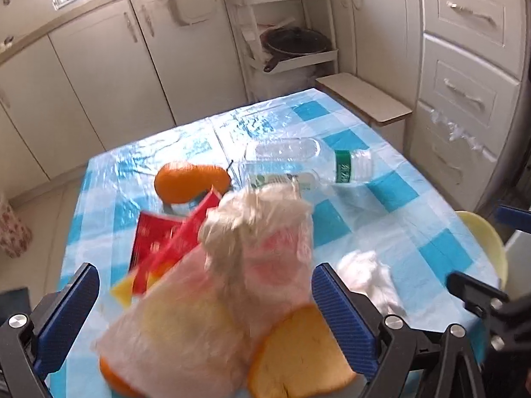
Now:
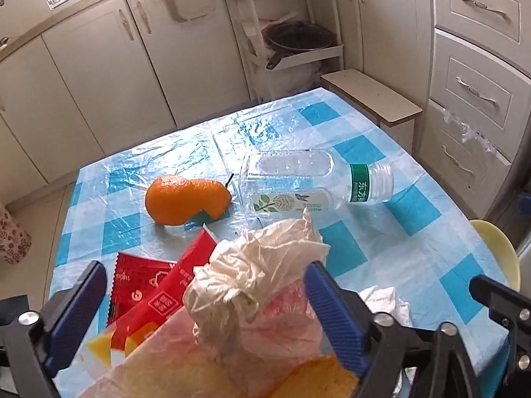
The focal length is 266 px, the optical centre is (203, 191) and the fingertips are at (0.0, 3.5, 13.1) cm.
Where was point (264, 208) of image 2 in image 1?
[260, 186]
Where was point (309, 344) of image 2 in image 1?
[300, 290]
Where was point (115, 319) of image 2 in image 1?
[136, 265]
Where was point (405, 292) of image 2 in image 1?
[386, 257]
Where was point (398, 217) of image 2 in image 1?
[379, 196]
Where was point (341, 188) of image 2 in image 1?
[328, 172]
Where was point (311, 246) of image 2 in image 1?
[297, 202]
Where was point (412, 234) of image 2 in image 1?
[392, 210]
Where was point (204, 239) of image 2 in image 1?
[211, 198]
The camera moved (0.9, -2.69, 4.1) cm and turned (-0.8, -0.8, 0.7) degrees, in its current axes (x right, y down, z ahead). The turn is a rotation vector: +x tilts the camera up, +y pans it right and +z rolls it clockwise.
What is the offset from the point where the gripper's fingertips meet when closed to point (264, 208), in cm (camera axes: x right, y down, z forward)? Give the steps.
Match in image 1: (260, 186)
Lens distortion: small
Corrected for the turn = (260, 186) rotated by (0.8, 0.8, -0.7) degrees = (264, 182)
Shift in y = 182 − 208 = -26 px
Pixels from centre = 182 − 191 = -9 px
Depth = (focal length × move down − pixels from centre × move ahead) / shift = (266 × (-2.69) − (-9) × 4.1) / (-26) = (-715.54 − (-36.9)) / (-26) = -678.64 / (-26) = 26.1 cm
Right of the camera = (x − centre x) × depth / focal length = (264 − 203) × 26.1 / 266 = 6.0 cm
Down from the camera = (y − centre y) × depth / focal length = (208 − 191) × 26.1 / 266 = 1.7 cm
Offset = (right, down, depth) − fingertips = (6.0, 1.7, 26.1) − (0.0, 3.5, 13.1) = (6.0, -1.8, 13.0) cm
Between the fingers? no
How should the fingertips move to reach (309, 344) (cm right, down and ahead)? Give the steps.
Match in image 1: (300, 290)
Lens distortion: too large to triangulate
Depth by eye ≈ 13.8 cm
Right of the camera ≈ 6.7 cm
Down from the camera ≈ 9.7 cm
Offset = (right, down, depth) − fingertips = (6.7, 9.7, 13.8) − (0.0, 3.5, 13.1) = (6.7, 6.2, 0.7) cm
Between the fingers? no
